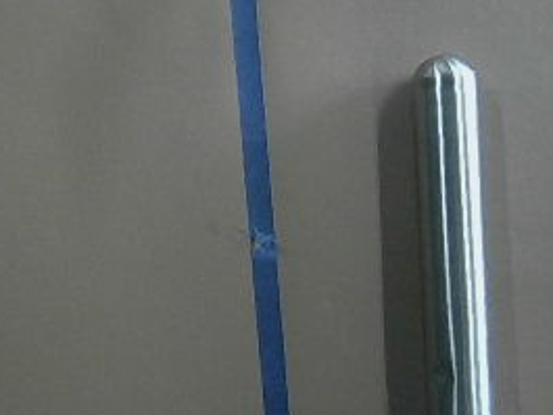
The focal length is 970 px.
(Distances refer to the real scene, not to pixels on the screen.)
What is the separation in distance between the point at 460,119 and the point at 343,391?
0.373 ft

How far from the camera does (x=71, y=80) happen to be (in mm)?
367

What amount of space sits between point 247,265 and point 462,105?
101mm

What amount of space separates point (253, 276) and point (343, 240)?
0.037m

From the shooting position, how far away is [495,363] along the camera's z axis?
0.388 meters

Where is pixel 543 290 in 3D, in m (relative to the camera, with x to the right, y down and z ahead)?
(0.102, 0.032, 0.387)

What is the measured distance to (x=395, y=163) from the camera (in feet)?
1.240

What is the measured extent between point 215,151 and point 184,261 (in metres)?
0.045

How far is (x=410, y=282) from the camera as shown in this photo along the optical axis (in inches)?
15.08

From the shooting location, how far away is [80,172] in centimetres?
37.1

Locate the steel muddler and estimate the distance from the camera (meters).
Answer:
(453, 345), 0.373 meters

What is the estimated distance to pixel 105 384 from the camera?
38.0 cm

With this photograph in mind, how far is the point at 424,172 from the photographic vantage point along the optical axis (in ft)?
1.227

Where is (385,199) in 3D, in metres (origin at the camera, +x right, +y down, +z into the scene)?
(0.042, -0.003, 0.379)

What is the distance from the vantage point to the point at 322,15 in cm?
37.0
